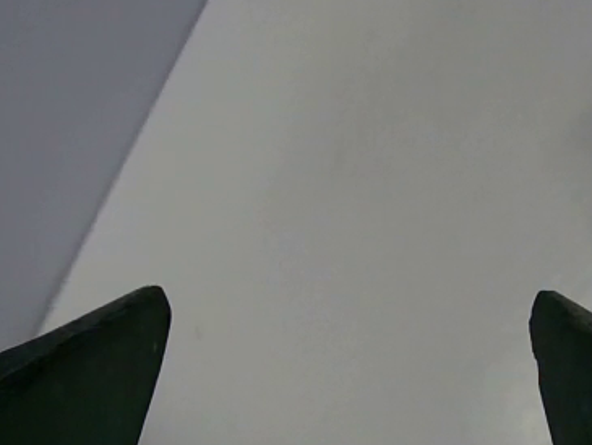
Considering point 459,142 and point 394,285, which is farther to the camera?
point 394,285

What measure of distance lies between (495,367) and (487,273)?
4.2 centimetres

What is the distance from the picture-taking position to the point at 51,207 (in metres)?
0.51

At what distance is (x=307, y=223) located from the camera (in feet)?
1.15

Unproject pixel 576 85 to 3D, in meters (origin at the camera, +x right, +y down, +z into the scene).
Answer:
(0.107, -0.053, 0.233)

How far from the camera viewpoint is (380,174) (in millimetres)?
308

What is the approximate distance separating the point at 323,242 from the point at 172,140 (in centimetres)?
15.1

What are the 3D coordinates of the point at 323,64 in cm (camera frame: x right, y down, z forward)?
(1.5, -8.1, 32.9)

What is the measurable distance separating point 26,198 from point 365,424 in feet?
1.00

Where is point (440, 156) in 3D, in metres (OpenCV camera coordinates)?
(0.065, -0.030, 0.282)

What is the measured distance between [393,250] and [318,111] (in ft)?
0.28

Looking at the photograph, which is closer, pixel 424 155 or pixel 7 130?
pixel 424 155

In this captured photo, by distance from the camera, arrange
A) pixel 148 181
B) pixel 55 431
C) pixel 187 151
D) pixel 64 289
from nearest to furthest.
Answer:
1. pixel 55 431
2. pixel 187 151
3. pixel 148 181
4. pixel 64 289

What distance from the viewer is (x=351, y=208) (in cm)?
32.4

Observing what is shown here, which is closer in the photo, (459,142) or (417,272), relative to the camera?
(459,142)

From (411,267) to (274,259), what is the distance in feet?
0.32

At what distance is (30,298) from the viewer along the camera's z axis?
1.989 ft

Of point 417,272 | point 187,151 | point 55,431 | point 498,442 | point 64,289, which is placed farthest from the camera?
point 64,289

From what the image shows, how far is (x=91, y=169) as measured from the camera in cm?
49.1

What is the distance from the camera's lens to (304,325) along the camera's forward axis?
358 millimetres

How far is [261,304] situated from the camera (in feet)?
1.26

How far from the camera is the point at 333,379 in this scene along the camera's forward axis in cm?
34.5

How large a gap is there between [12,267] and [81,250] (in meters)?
0.06
